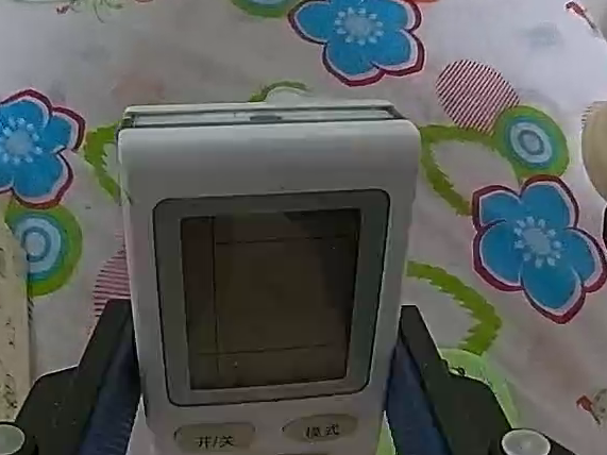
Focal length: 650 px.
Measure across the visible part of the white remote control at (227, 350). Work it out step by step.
True size ≈ 4.2 cm
Edges: (138, 353), (393, 346)
Size in the image = √((393 - 138)² + (353 - 346)²) = 255 px
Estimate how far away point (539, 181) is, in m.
0.346
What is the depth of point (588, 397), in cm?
27.7
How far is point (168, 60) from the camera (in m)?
0.388
